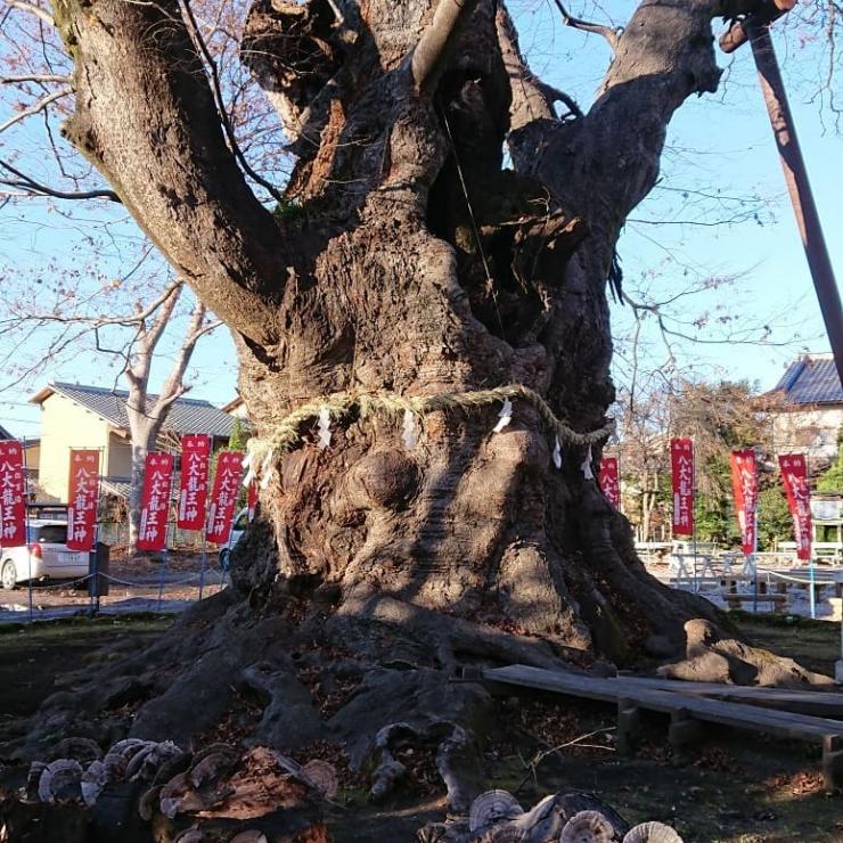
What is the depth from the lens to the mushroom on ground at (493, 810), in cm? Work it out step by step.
Edge pixels: (468, 824), (522, 808)
Actual size across the view ≈ 18.6 cm
Apparent size = √((522 − 468)² + (824 − 808)²) = 56 px
Focal length ≈ 910 px
Distance = focal length × actual size ÷ apparent size = 910 × 18.6 ÷ 56 = 302.2 cm
